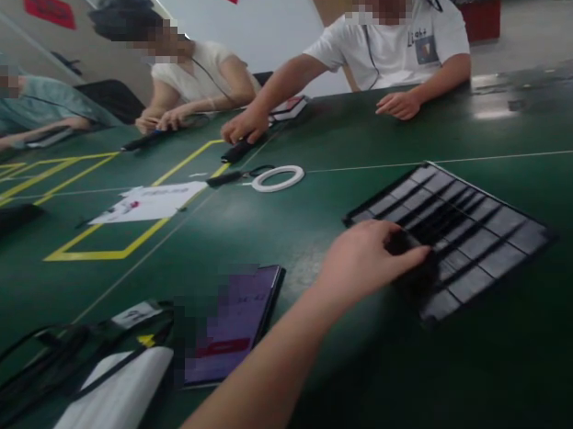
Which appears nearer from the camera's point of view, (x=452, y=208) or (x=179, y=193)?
(x=452, y=208)

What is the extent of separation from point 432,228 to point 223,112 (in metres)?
1.32

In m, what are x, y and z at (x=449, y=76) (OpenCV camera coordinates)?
(0.437, -0.536, 0.690)

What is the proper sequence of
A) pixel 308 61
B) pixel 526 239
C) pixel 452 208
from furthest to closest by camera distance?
pixel 308 61, pixel 452 208, pixel 526 239

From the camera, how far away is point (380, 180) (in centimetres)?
54.5

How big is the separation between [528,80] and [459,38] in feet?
1.00

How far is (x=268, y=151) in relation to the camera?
828 mm

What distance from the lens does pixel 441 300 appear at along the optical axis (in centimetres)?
24.4

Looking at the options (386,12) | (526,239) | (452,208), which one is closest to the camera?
(526,239)

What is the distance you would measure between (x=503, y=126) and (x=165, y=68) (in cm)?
160.2

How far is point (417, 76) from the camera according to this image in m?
0.88

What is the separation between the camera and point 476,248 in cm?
24.6

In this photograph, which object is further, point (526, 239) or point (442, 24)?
point (442, 24)

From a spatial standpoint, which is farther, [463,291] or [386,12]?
[386,12]

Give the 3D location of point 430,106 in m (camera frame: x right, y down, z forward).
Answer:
(0.378, -0.406, 0.701)

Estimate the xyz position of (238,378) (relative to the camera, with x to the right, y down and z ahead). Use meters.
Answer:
(-0.029, 0.159, 0.260)

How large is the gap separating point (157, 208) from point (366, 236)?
626mm

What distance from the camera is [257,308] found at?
16.39 inches

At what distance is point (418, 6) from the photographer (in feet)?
2.50

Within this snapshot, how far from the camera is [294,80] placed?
0.91m

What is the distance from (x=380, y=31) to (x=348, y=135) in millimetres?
599

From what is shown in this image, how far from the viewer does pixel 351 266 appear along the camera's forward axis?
26.7cm

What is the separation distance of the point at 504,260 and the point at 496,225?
0.05 metres
